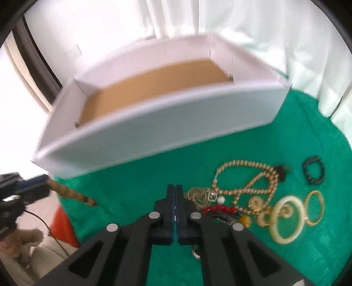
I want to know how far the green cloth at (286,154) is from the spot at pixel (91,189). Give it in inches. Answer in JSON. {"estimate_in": 14.3}
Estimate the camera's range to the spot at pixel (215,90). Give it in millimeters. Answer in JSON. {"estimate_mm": 123}
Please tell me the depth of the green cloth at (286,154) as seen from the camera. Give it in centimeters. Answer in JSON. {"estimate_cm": 18.3}
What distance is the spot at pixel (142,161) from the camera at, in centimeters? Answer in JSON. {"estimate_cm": 21.8}
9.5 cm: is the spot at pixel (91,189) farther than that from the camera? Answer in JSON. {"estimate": true}
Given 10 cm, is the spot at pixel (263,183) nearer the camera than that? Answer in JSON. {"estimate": false}
